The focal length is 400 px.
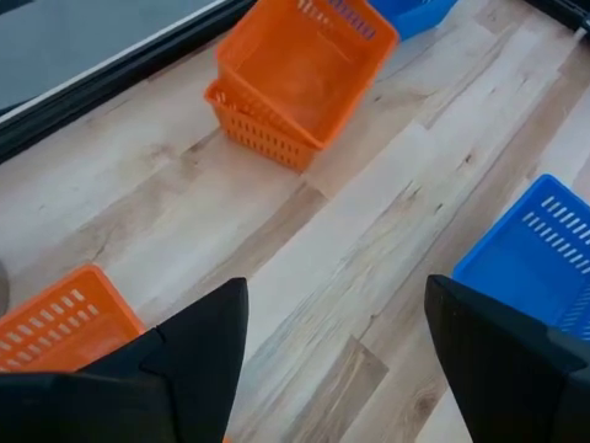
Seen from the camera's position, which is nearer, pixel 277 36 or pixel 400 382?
pixel 400 382

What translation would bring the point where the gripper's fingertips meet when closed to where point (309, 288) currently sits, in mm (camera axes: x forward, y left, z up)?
(226, 0, -36)

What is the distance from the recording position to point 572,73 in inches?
20.33

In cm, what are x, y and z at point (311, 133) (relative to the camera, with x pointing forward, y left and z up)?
(40.1, -1.7, 8.8)

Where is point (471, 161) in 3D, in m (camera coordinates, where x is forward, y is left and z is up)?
(0.423, -0.189, 0.064)

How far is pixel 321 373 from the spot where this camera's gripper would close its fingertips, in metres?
0.220

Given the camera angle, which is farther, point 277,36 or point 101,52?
point 101,52

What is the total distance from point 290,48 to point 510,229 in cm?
28.7

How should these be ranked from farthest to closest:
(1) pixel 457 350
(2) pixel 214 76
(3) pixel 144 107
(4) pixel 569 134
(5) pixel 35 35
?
(5) pixel 35 35, (4) pixel 569 134, (2) pixel 214 76, (3) pixel 144 107, (1) pixel 457 350

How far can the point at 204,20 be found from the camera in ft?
1.457

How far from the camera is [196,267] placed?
330 millimetres

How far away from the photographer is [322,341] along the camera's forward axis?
0.317 m

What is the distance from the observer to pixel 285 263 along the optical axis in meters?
0.343

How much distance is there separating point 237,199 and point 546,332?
1.020ft

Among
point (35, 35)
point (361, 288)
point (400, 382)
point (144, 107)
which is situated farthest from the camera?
point (35, 35)

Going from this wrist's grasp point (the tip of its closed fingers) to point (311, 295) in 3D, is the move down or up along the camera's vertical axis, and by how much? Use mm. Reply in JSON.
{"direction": "down", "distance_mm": 42}

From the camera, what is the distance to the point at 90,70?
1.315 ft

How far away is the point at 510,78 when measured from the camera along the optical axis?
1.620 feet

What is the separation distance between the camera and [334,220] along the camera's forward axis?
368 mm

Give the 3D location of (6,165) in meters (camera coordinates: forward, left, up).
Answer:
(0.346, 0.251, 0.049)

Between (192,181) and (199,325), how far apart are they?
0.998 feet

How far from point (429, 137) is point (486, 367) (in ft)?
1.274

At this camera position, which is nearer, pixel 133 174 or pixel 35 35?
pixel 133 174

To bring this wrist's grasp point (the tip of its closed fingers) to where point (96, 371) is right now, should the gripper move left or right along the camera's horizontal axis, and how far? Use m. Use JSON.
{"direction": "left", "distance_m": 0.041}

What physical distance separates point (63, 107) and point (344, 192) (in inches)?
10.59

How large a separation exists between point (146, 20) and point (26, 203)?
1593 mm

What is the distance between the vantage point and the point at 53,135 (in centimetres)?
36.5
